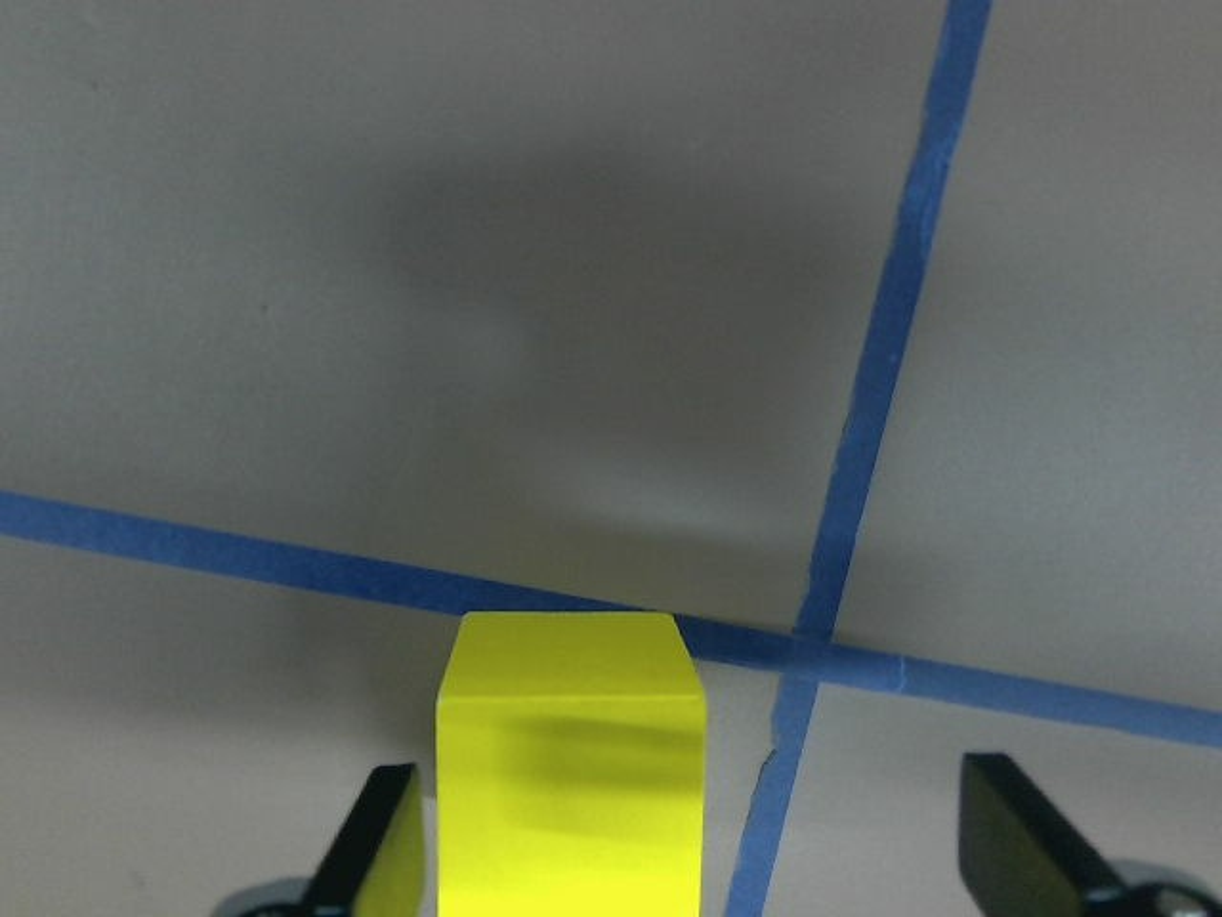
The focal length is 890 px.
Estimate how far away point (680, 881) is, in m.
0.163
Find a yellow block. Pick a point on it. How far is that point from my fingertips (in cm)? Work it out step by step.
Where the fingertips would meet: at (684, 779), depth ≈ 16.0 cm
Yellow block: at (569, 765), depth ≈ 15.9 cm
Forward = object depth − fingertip depth = 15.9 − 16.0 = -0.1 cm
Right of the fingertips ≈ -2.1 cm
Down from the fingertips ≈ -0.3 cm
Total distance = √(forward² + right² + down²) = √((-0.1)² + (-2.1)² + (-0.3)²) = 2.1 cm
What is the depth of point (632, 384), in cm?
20.1
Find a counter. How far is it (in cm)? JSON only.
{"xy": [289, 289], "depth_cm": 19.4}
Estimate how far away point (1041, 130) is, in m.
0.200
